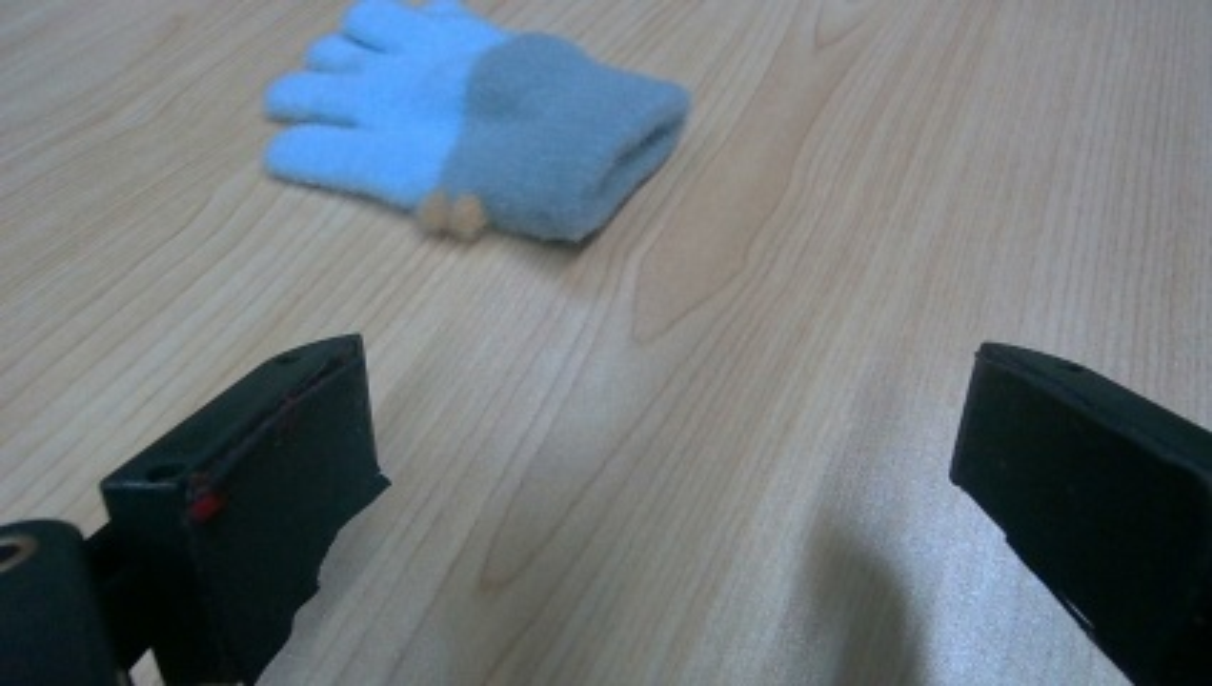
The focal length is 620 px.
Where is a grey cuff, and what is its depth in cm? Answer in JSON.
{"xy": [573, 121], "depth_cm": 15.5}
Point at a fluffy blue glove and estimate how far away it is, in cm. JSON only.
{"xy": [464, 121], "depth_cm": 16.8}
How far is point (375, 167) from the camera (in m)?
0.165
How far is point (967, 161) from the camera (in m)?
0.167
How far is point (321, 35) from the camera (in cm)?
22.1
